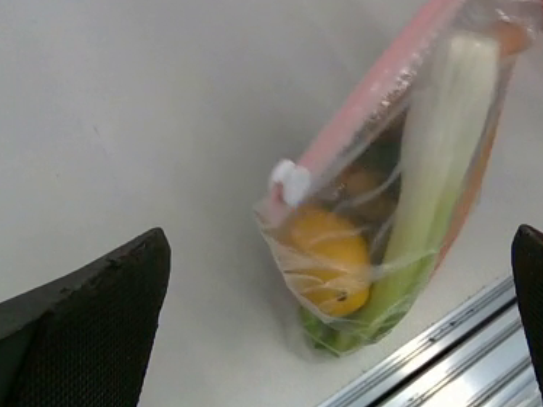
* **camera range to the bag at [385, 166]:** 347 mm.
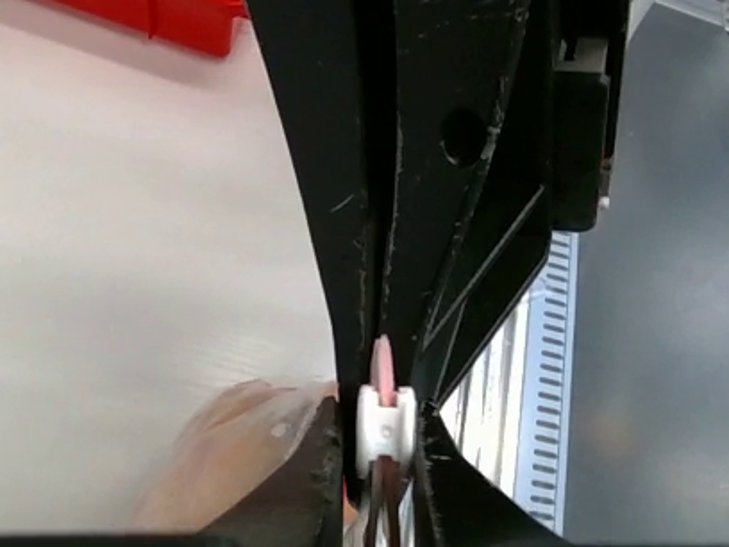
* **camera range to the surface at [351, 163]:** 131 mm.
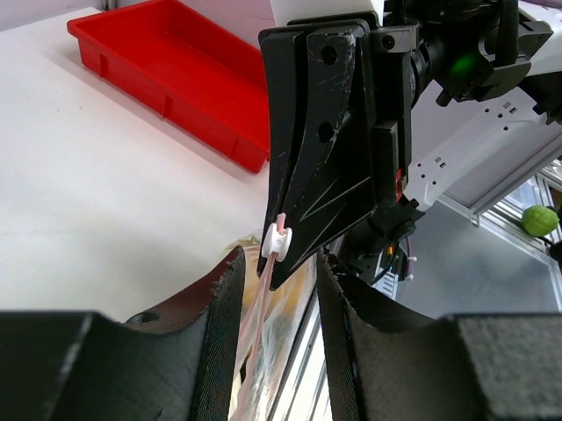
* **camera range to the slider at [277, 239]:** 168 mm.
